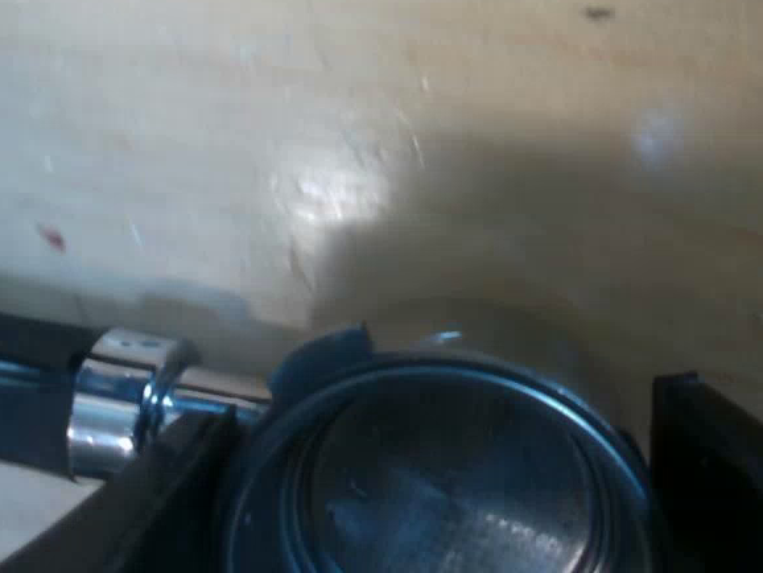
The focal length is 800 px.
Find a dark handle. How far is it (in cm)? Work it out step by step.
Pixel: (40, 354)
Endpoints: (19, 462), (47, 323)
Size in the image = sqrt((47 - 19)^2 + (462 - 323)^2) = 142 px
True size: about 2.3 cm
Depth = focal length * true size / size in the image = 800 * 2.3 / 142 = 13.0 cm
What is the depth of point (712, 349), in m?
0.128
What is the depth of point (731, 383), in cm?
12.9
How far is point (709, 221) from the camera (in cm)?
12.2
